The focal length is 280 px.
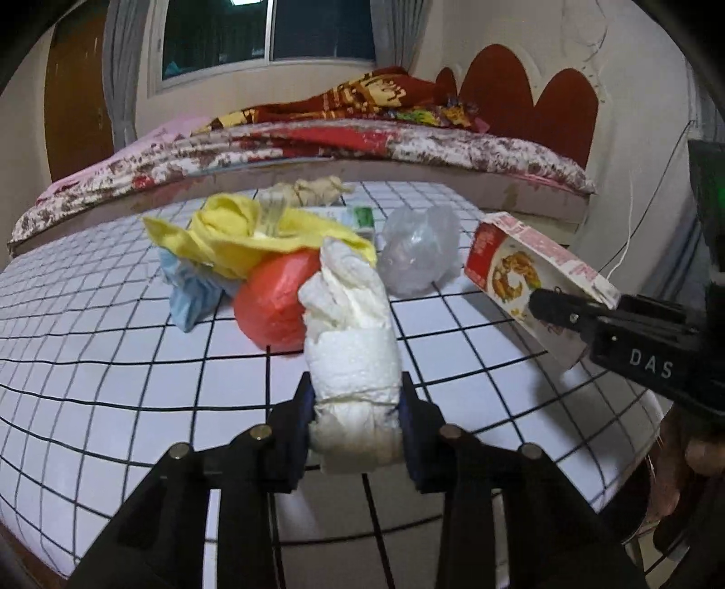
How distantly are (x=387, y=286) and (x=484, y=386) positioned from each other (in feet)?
0.351

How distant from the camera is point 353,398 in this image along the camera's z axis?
0.318 ft

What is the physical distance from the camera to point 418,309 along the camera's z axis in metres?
0.208

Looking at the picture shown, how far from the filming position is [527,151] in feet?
1.916

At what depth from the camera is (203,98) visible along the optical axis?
124.3 cm

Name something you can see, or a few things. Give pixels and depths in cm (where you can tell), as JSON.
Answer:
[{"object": "clear plastic bag", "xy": [419, 252]}, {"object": "yellow bag", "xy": [235, 235], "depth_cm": 15.6}, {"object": "blue scrap", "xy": [190, 299], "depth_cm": 17.8}, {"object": "checked table", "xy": [136, 362], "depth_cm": 15.6}, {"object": "red bag", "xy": [272, 308], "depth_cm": 14.6}, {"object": "white paper wad", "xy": [349, 335], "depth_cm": 10.2}]

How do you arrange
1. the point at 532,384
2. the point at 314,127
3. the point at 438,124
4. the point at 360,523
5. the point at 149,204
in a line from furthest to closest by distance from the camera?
the point at 438,124
the point at 314,127
the point at 149,204
the point at 532,384
the point at 360,523

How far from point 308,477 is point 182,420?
82 millimetres

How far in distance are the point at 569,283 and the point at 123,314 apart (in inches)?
13.44

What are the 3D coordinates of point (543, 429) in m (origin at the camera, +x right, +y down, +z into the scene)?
(0.114, 0.072, 0.127)

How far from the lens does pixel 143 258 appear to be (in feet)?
0.872

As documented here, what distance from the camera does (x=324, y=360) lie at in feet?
0.330

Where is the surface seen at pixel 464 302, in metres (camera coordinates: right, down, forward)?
(0.090, -0.006, 0.216)

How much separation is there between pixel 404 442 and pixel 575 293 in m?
0.121

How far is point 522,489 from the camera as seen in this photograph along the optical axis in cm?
5.1

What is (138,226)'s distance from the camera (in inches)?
13.36

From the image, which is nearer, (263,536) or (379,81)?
(263,536)

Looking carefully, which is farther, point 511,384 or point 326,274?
point 511,384
